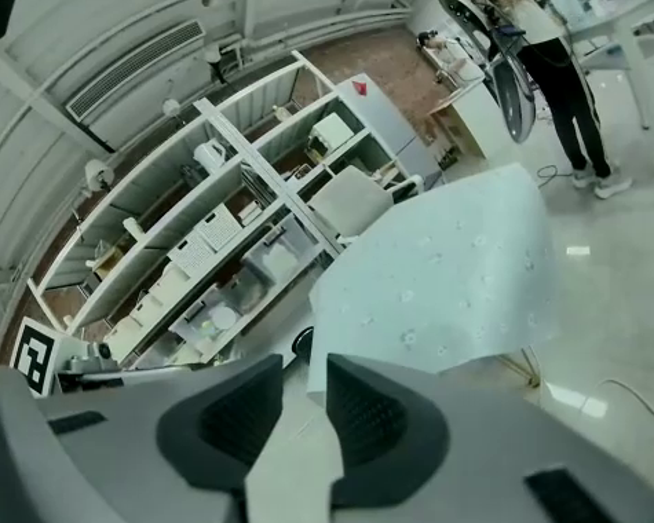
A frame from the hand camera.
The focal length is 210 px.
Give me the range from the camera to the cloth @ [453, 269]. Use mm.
312 mm
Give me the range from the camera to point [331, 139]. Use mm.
1490 mm
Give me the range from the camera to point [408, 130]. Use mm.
1803 mm
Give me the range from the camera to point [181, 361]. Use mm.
1052 mm
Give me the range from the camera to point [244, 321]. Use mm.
1254 mm
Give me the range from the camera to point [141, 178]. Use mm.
1061 mm
